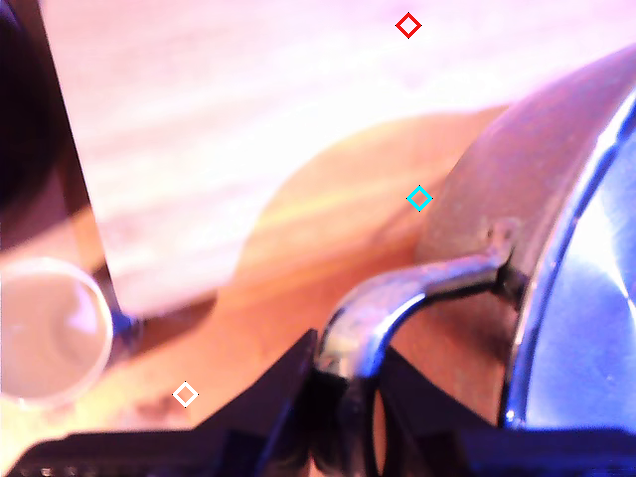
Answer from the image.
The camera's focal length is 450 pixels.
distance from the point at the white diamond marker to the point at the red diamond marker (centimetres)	29.4
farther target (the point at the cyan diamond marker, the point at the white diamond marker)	point at the white diamond marker
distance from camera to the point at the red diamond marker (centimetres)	23.8
